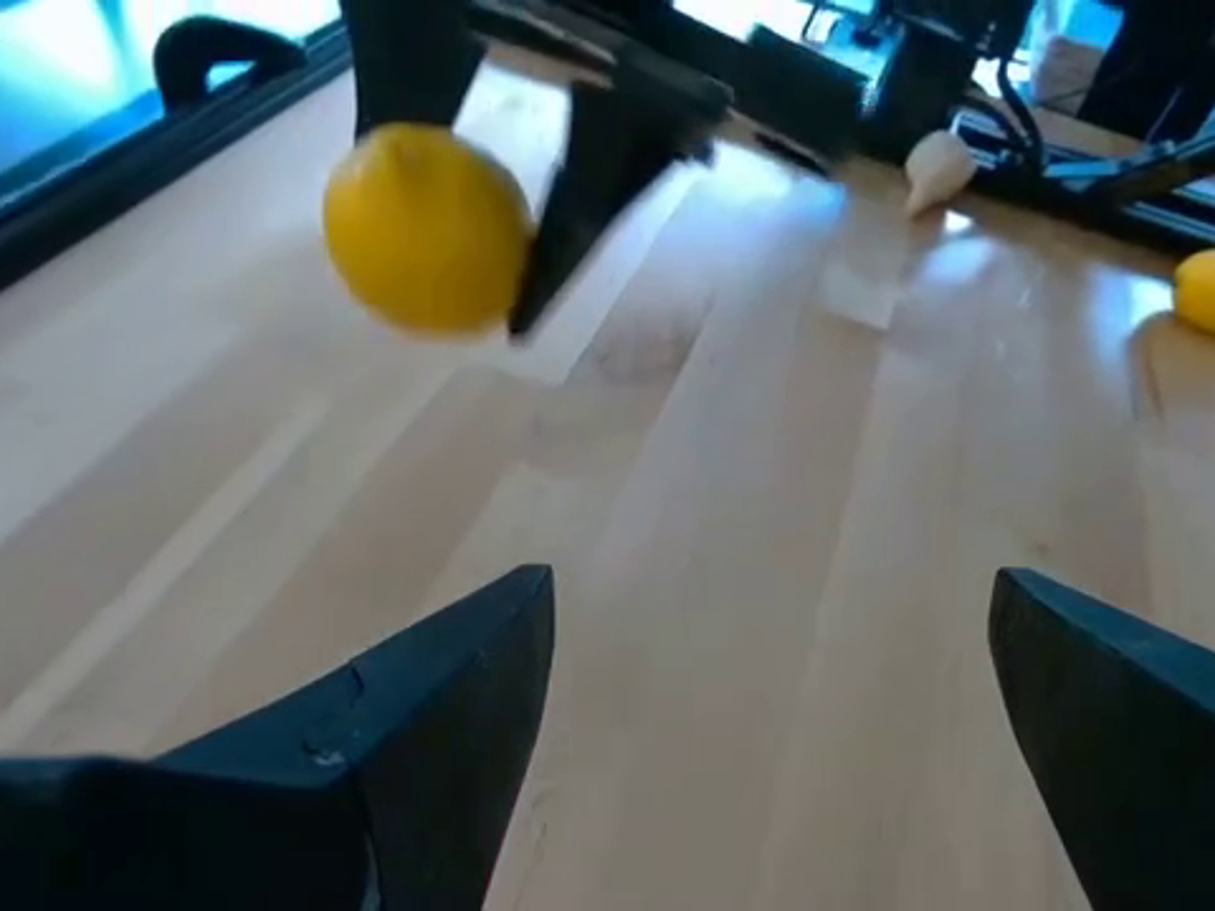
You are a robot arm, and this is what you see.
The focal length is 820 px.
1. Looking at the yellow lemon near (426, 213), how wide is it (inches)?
About 2.0 in
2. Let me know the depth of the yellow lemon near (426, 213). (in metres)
About 0.200 m
